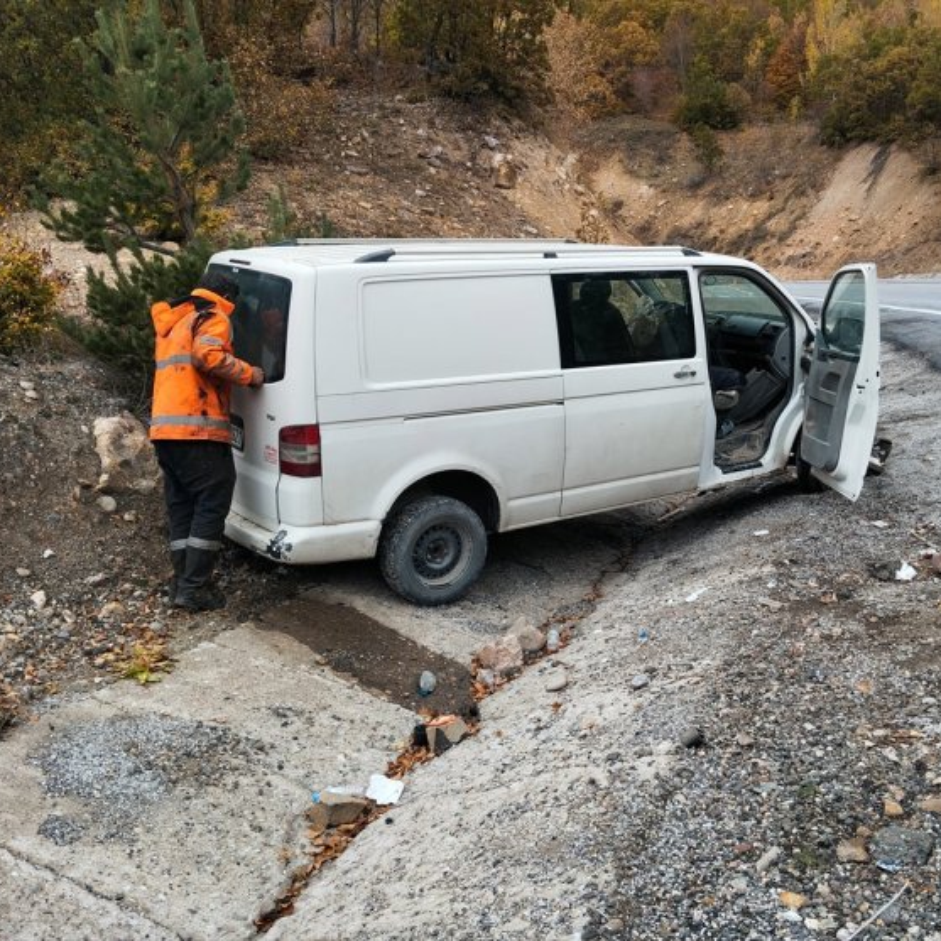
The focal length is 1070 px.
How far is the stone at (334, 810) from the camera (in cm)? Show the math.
Edge pixels: (306, 815), (370, 803)
Actual size ≈ 27.6 cm
Apparent size = sqrt((370 - 306)^2 + (815 - 803)^2) = 65 px
Depth = focal length * actual size / apparent size = 1070 * 27.6 / 65 = 454.3 cm
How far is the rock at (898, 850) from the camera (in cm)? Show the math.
Edge pixels: (870, 847), (933, 847)
Actual size ≈ 20.8 cm
Apparent size = 933 - 870 = 63 px
Depth = focal length * actual size / apparent size = 1070 * 20.8 / 63 = 353.3 cm
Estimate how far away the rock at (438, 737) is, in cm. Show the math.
Edge pixels: (413, 746), (470, 725)
Actual size ≈ 28.4 cm
Apparent size = sqrt((470 - 413)^2 + (746 - 725)^2) = 61 px
Depth = focal length * actual size / apparent size = 1070 * 28.4 / 61 = 498.2 cm
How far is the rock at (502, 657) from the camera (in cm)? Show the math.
Edge pixels: (475, 655), (523, 655)
Actual size ≈ 26.1 cm
Apparent size = 523 - 475 = 48 px
Depth = focal length * actual size / apparent size = 1070 * 26.1 / 48 = 581.8 cm
